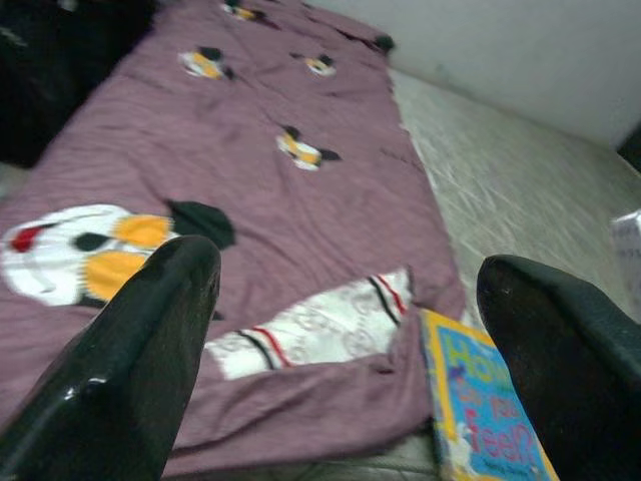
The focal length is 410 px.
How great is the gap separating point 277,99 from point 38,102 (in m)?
0.59

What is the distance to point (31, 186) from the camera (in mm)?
501

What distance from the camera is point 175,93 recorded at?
2.526 ft

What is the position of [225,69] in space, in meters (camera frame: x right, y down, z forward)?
(-0.221, -0.385, 0.911)

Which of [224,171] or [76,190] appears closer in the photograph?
[76,190]

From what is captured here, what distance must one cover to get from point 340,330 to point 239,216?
0.736 feet

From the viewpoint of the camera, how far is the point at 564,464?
71 mm

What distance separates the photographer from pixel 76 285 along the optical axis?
40.6 centimetres

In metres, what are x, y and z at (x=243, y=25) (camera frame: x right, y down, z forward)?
(-0.226, -0.605, 1.136)

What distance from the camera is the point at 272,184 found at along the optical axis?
656 millimetres

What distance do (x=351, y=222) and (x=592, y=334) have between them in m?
0.59

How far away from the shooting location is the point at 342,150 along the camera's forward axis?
82.7cm

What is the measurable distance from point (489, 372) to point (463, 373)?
5.3cm

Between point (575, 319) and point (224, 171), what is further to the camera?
point (224, 171)

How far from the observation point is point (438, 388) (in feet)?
1.45

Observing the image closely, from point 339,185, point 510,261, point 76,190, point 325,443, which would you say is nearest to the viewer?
point 510,261

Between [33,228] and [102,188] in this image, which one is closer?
[33,228]

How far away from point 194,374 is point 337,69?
1.17 meters

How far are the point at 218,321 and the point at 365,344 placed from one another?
16.3cm

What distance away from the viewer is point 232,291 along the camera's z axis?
475mm

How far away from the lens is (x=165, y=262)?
8.0 cm

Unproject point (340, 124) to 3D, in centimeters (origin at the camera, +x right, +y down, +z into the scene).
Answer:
(3.5, -26.0, 91.2)

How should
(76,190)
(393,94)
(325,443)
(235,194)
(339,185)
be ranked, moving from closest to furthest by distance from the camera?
(325,443) → (76,190) → (235,194) → (339,185) → (393,94)
